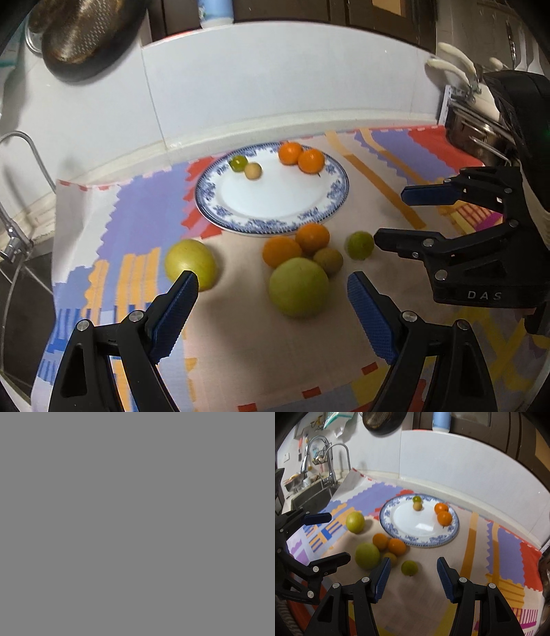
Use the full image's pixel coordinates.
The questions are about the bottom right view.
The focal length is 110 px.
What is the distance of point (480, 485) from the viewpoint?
265mm

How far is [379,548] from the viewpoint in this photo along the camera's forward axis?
0.641 feet

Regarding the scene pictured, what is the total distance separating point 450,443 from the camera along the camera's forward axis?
22.2cm

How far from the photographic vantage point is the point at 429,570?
190 mm

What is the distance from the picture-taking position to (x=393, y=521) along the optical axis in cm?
26.6

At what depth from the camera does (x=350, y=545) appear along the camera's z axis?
20.9 cm

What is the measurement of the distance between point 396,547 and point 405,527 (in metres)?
0.079

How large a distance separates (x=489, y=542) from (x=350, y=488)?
1.925 ft

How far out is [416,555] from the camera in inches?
8.29

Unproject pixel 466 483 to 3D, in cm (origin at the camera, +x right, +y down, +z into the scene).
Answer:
(16.7, -15.1, 28.6)

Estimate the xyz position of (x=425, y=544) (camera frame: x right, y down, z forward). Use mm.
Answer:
(23, 29, 216)

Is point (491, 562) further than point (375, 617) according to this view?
Yes

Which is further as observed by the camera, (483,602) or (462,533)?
(462,533)

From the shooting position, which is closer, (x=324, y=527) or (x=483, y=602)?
(x=483, y=602)

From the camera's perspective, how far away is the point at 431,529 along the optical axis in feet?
0.855

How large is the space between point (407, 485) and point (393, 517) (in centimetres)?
17.6

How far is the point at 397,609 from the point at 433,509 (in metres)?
0.282

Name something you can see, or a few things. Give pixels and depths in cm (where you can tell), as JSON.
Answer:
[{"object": "yellow-green fruit", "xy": [355, 522], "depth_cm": 21.0}, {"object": "big green fruit", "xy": [367, 556], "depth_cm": 15.8}, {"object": "soap bottle", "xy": [441, 421]}, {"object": "blue-rimmed white plate", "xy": [449, 539], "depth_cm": 22.9}]
